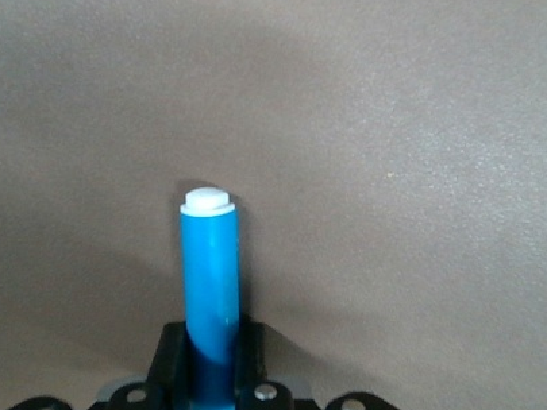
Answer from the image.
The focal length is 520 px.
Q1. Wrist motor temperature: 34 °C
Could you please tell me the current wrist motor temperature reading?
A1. 34 °C

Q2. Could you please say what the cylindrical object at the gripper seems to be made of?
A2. It seems to be made of smooth, slightly shiny plastic.

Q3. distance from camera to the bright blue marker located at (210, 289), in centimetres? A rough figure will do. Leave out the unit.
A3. 14

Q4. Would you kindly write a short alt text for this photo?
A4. A blue cylinder with a white tip stands between black gripper parts against a plain greyish-brown surface.

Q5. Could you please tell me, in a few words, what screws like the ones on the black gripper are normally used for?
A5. Fastening parts together

